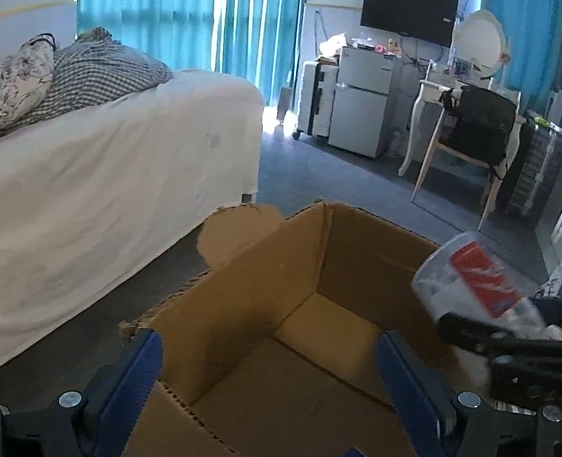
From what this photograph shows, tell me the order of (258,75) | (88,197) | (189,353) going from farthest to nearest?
(258,75) → (88,197) → (189,353)

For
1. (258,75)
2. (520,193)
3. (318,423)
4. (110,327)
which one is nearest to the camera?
(318,423)

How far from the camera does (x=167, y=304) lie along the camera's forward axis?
0.215m

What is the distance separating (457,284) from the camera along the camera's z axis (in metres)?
0.171

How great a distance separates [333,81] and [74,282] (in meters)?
2.114

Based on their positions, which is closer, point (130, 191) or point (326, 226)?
point (326, 226)

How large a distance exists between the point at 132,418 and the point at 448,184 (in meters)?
2.471

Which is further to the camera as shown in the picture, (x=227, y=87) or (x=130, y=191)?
(x=227, y=87)

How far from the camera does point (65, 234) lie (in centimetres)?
70.1

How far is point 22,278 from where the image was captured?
60.2 centimetres

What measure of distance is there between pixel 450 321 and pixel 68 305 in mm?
937

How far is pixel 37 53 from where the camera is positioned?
74.7 centimetres

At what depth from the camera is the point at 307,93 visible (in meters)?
2.327

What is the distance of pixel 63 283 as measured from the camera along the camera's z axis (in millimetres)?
727

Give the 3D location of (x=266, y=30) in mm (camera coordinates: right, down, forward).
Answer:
(-122, -1900, 2695)

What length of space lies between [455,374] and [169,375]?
0.295 meters

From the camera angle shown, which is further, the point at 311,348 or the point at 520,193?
the point at 520,193

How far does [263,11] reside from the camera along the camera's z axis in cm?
260.9

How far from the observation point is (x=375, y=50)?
206.6 cm

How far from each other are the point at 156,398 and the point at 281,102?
295.7 centimetres

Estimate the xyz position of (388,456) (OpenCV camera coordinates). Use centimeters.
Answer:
(10.9, 22.1, 24.9)

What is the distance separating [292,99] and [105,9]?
179.9 centimetres

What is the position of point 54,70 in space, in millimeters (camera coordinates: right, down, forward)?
(-782, -570, 834)
